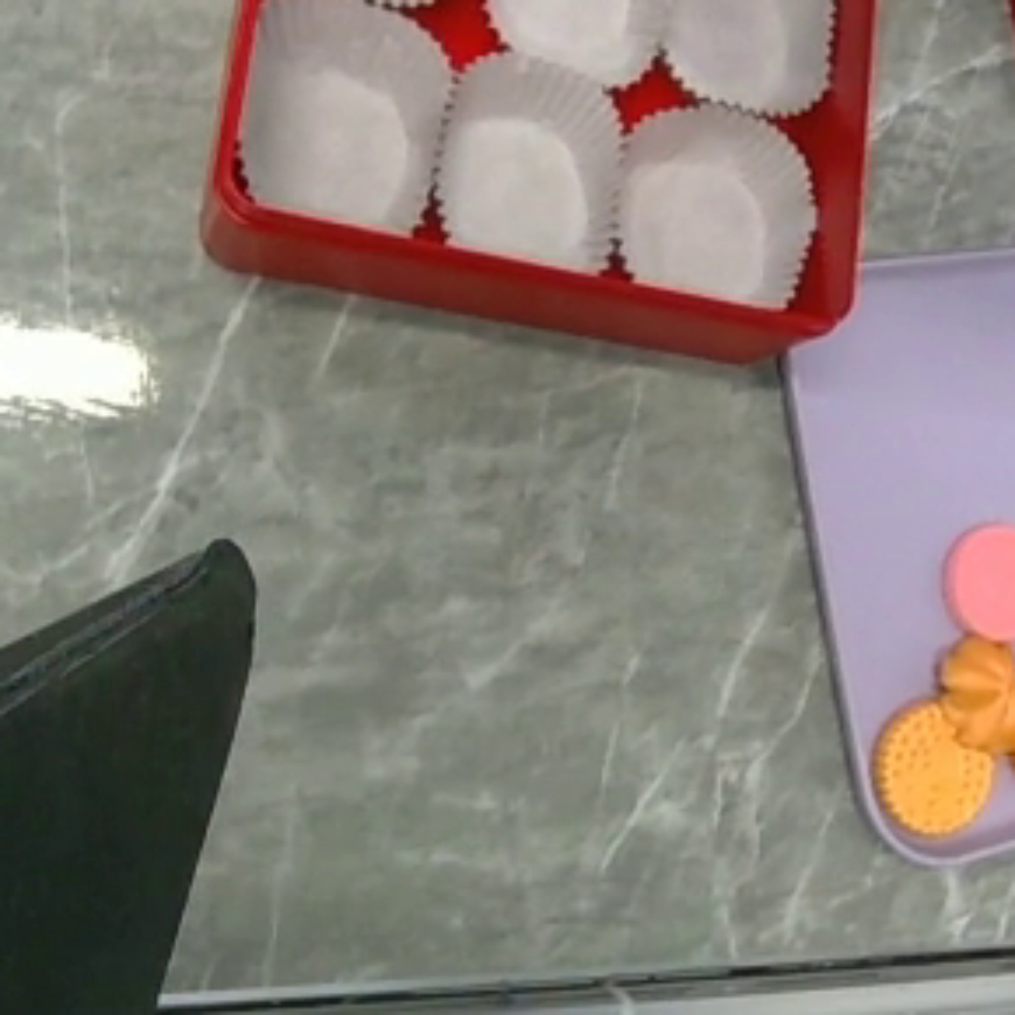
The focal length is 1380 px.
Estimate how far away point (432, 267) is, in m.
0.402
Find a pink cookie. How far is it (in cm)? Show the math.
Location: (995, 561)
Endpoints: (983, 636), (1002, 525)
Size in pixels = sqrt((1002 - 983)^2 + (636 - 525)^2) = 113 px
Physical size: about 4.2 cm
Depth = focal length * physical size / size in pixels = 1380 * 4.2 / 113 = 51.3 cm
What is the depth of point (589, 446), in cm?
46.8
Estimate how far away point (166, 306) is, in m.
0.418
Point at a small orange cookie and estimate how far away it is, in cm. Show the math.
Location: (932, 785)
Endpoints: (888, 814), (957, 745)
Size in pixels = sqrt((957 - 888)^2 + (814 - 745)^2) = 98 px
Physical size: about 3.6 cm
Depth = focal length * physical size / size in pixels = 1380 * 3.6 / 98 = 50.7 cm
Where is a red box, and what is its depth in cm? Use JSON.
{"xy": [250, 236], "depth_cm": 38.7}
